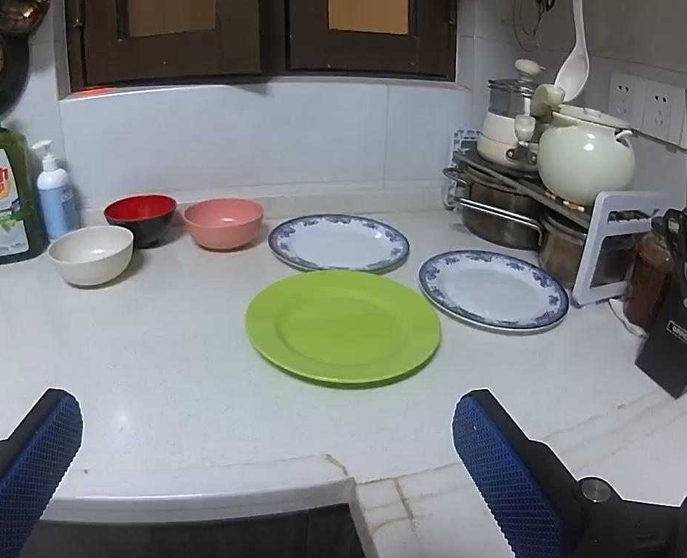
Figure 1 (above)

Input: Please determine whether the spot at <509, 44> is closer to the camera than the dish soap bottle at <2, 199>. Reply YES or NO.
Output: NO
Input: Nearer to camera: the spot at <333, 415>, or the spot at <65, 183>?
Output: I'd say the spot at <333, 415>.
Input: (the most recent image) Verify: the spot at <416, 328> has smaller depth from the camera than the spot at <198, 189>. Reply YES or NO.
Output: YES
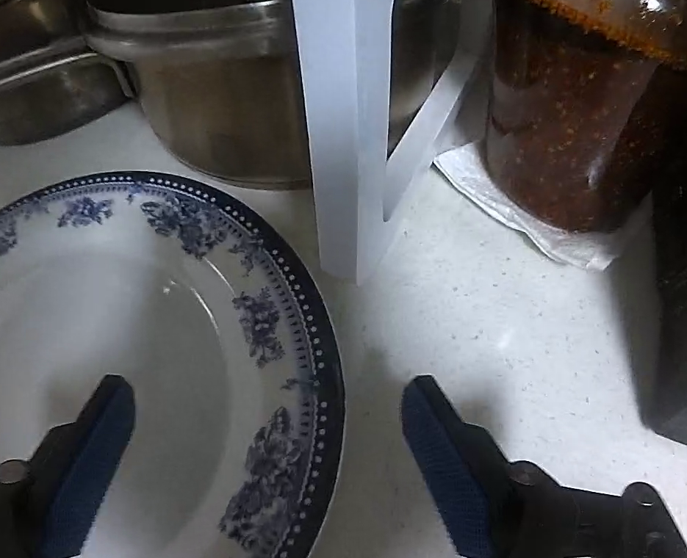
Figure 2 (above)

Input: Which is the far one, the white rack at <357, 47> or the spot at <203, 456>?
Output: The spot at <203, 456> sits farther back.
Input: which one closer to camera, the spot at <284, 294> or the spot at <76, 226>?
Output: It's the spot at <284, 294>.
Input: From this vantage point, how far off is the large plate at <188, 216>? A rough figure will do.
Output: That's 17 centimeters.
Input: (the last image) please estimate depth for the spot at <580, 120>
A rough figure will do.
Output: Around 13 centimeters.
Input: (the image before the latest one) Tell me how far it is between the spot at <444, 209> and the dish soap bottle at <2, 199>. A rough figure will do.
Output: My estimate is 80 centimeters.
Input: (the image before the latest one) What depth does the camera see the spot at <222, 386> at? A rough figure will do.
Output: About 41 centimeters from the camera.
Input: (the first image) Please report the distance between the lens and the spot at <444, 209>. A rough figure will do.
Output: I'd estimate 89 centimeters.
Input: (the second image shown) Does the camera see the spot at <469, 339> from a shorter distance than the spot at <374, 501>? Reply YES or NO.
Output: NO
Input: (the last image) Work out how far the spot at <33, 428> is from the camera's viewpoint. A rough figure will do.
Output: Roughly 13 centimeters.
